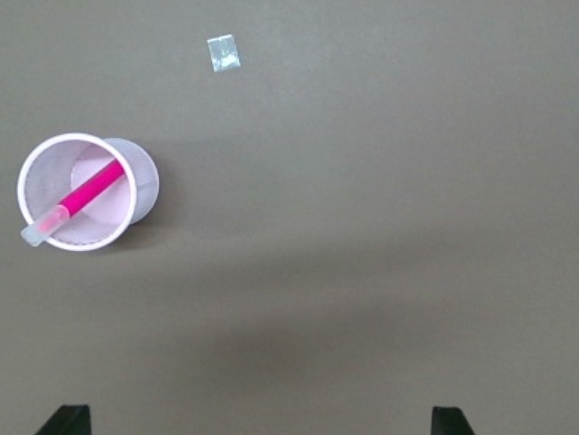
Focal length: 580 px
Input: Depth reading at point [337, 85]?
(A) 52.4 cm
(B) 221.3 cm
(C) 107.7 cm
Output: (A) 52.4 cm
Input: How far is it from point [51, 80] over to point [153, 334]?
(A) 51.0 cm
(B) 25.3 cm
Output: (B) 25.3 cm
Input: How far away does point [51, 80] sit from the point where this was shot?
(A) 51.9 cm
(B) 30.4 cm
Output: (A) 51.9 cm
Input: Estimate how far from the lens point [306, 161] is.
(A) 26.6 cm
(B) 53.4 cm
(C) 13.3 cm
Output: (B) 53.4 cm
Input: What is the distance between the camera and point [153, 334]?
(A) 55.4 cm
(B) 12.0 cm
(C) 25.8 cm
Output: (A) 55.4 cm
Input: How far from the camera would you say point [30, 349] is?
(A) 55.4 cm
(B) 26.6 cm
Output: (A) 55.4 cm
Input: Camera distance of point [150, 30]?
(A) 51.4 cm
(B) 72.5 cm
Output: (A) 51.4 cm
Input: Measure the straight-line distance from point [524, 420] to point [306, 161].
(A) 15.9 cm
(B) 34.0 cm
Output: (B) 34.0 cm
